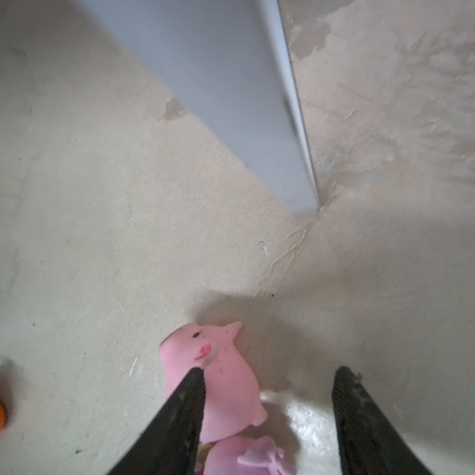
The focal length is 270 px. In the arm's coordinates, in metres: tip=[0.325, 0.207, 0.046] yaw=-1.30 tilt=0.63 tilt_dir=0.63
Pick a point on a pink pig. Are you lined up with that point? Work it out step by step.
Pink pig: pixel (196, 345)
Going straight down, the gripper lands at: (283, 358)
Offset right in the image ≈ -0.035 m
Offset up in the image ≈ 0.008 m
Image right, in the arm's axes = (cos(yaw), sin(yaw)) = (cos(-1.30), sin(-1.30)) = (0.267, -0.964)
Image up, in the arm's axes = (-sin(yaw), cos(yaw)) = (0.964, 0.267)
Move = offset right * image right + offset up * image up = -0.035 * (0.267, -0.964) + 0.008 * (0.964, 0.267) = (-0.002, 0.036) m
New position = tip + move = (0.325, 0.207) + (-0.002, 0.036) = (0.323, 0.243) m
Length of the move = sqrt((-0.002)^2 + 0.036^2) = 0.036 m
Lined up (within 0.02 m)? 0.036 >= 0.02, so no
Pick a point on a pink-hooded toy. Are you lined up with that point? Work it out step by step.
Pink-hooded toy: pixel (240, 456)
Going straight down, the gripper lands at: (283, 358)
Offset right in the image ≈ -0.014 m
Offset up in the image ≈ -0.032 m
Image right, in the arm's axes = (cos(yaw), sin(yaw)) = (cos(-1.30), sin(-1.30)) = (0.267, -0.964)
Image up, in the arm's axes = (-sin(yaw), cos(yaw)) = (0.964, 0.267)
Move = offset right * image right + offset up * image up = -0.014 * (0.267, -0.964) + (-0.032) * (0.964, 0.267) = (-0.035, 0.005) m
New position = tip + move = (0.325, 0.207) + (-0.035, 0.005) = (0.290, 0.212) m
Length of the move = sqrt((-0.035)^2 + 0.005^2) = 0.035 m
Lined up (within 0.02 m)? 0.035 >= 0.02, so no
